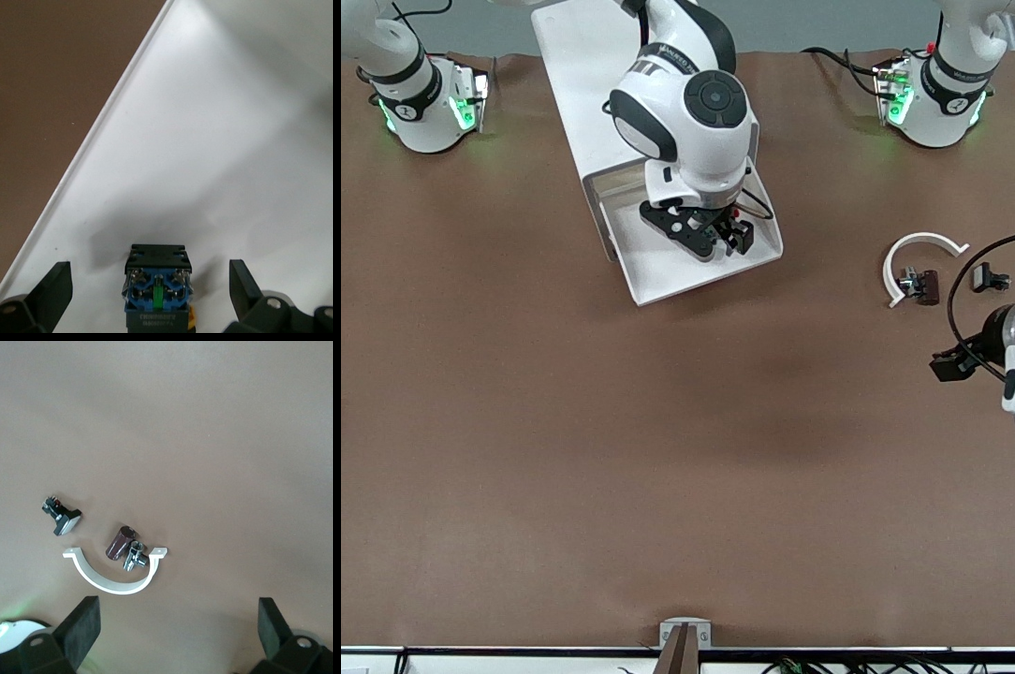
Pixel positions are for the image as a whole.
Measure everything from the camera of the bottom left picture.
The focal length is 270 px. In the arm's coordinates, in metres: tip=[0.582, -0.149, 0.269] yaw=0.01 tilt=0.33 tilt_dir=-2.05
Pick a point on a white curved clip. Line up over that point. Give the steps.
White curved clip: at (114, 579)
Spot straight below the gripper: (216, 486)
Offset right in the image ≈ -0.198 m
Offset up in the image ≈ -0.199 m
Image right, in the arm's axes = (cos(yaw), sin(yaw)) = (cos(0.01), sin(0.01)) = (1.000, 0.010)
Image up, in the arm's axes = (-sin(yaw), cos(yaw)) = (-0.010, 1.000)
Move = offset right · image right + offset up · image up = -0.198 · (1.000, 0.010) + (-0.199) · (-0.010, 1.000) = (-0.196, -0.201) m
Target = tip + move = (0.582, -0.149) + (-0.196, -0.201) = (0.386, -0.350) m
Length of the move = √((-0.196)² + (-0.201)²) = 0.281 m
Lined up already (within 0.02 m)? 0.281 ≥ 0.02, so no
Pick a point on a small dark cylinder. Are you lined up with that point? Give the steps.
Small dark cylinder: at (121, 542)
Spot straight below the gripper: (216, 486)
Offset right in the image ≈ -0.160 m
Offset up in the image ≈ -0.097 m
Image right, in the arm's axes = (cos(yaw), sin(yaw)) = (cos(0.01), sin(0.01)) = (1.000, 0.010)
Image up, in the arm's axes = (-sin(yaw), cos(yaw)) = (-0.010, 1.000)
Move = offset right · image right + offset up · image up = -0.160 · (1.000, 0.010) + (-0.097) · (-0.010, 1.000) = (-0.159, -0.099) m
Target = tip + move = (0.582, -0.149) + (-0.159, -0.099) = (0.423, -0.248) m
Length of the move = √((-0.159)² + (-0.099)²) = 0.187 m
Lined up (within 0.02 m)? 0.187 ≥ 0.02, so no
